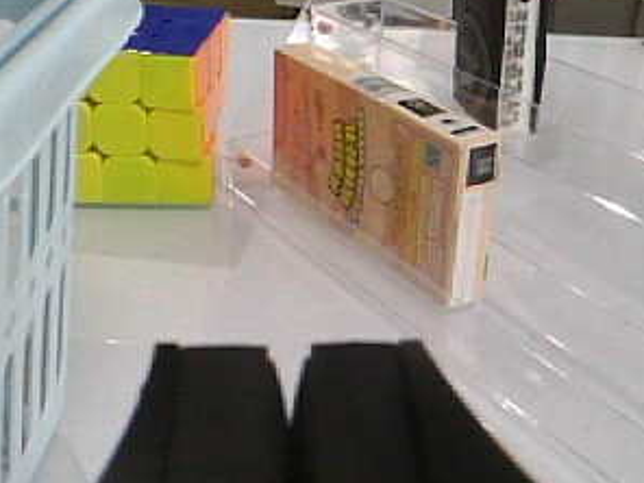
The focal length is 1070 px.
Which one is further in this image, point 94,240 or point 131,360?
point 94,240

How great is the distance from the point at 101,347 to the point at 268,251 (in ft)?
0.368

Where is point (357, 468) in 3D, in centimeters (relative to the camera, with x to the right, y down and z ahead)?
(0.3, 1.9, 9.5)

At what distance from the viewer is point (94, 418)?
424mm

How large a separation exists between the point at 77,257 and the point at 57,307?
0.167 meters

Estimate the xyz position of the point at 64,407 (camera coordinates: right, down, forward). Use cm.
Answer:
(-10.2, 6.5, 42.9)

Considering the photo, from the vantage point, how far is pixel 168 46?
543 millimetres

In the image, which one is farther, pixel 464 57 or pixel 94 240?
pixel 94 240

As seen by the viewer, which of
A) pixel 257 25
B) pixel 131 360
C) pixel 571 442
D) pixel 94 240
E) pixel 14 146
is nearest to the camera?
pixel 14 146

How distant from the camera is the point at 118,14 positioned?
1.015 feet

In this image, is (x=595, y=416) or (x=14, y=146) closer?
(x=14, y=146)

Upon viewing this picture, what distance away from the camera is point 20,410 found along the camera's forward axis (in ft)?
1.122

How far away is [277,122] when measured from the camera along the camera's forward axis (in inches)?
22.77

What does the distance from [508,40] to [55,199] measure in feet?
0.749

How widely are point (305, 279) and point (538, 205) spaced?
0.514ft

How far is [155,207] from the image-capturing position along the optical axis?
0.585 m

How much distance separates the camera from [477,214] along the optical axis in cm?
47.7

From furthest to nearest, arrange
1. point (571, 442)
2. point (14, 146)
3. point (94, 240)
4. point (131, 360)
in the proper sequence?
point (94, 240), point (131, 360), point (571, 442), point (14, 146)

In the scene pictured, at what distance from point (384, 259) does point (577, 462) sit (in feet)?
0.480

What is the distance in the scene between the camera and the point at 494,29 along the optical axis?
477 millimetres

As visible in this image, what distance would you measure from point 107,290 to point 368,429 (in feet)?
1.381

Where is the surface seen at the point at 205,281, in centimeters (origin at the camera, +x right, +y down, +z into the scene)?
(-5.6, 1.9, 51.9)

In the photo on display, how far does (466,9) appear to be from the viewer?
50.0cm
